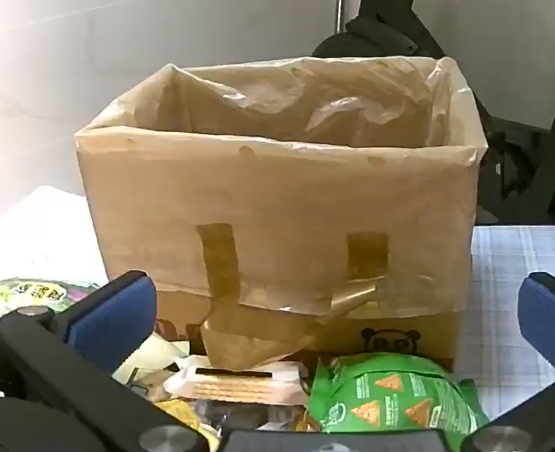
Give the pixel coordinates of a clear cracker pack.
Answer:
(240,382)

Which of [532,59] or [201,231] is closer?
[201,231]

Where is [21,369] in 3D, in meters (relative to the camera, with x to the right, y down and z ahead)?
(-0.038, 0.022, 0.078)

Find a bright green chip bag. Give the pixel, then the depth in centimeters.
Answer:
[392,402], 36.3 centimeters

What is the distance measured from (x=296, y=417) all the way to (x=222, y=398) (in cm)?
6.2

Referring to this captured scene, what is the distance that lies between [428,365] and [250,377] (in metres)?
0.140

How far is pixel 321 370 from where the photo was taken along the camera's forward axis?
16.64 inches

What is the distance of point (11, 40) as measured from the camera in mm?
1187

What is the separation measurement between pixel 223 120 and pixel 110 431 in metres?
0.523

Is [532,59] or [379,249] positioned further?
[532,59]

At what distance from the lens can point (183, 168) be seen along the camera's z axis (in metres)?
0.412

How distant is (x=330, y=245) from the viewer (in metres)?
0.417

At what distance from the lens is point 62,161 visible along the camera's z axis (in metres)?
1.381

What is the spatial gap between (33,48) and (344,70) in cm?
97.5

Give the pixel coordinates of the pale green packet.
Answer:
(27, 293)

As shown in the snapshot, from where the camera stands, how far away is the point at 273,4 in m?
1.583

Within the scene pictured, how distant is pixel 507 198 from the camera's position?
1.235m

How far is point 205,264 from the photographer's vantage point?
0.454 m

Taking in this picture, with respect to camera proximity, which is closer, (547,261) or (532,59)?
(547,261)

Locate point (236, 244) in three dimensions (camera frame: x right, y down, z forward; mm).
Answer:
(-31, 14, 438)
